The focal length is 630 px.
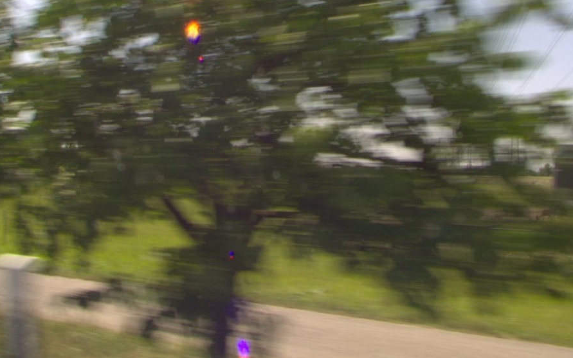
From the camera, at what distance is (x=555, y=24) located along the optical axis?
5630 millimetres

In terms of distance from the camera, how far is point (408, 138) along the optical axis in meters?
5.80

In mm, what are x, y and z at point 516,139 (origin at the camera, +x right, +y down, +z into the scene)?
(2038, -348, 5957)

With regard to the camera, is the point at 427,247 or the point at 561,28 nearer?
the point at 427,247

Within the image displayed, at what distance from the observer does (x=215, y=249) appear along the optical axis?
3971mm

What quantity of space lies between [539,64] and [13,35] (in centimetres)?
374

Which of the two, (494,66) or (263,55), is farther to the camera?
(263,55)

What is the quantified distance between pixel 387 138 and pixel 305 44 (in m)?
1.62

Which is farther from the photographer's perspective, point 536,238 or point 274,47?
point 274,47

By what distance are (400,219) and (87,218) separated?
2.31 m

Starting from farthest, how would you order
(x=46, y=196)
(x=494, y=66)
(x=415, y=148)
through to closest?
(x=46, y=196), (x=415, y=148), (x=494, y=66)

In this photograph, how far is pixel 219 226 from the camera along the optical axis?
423 centimetres

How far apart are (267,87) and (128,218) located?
53.5 inches

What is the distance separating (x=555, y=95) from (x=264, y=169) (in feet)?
9.50

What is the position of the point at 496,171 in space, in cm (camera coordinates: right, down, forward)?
(162, -6, 518)

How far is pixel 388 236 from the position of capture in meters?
4.32

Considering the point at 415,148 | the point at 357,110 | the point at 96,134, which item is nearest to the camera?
the point at 96,134

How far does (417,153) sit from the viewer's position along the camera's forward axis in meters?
5.72

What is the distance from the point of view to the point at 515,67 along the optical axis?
4.30 meters

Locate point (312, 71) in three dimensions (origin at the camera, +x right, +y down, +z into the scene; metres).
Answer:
(0.14, -0.60, 3.68)

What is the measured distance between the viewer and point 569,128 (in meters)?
5.25

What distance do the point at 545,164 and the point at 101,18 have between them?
4345 millimetres

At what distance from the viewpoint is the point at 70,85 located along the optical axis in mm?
4155
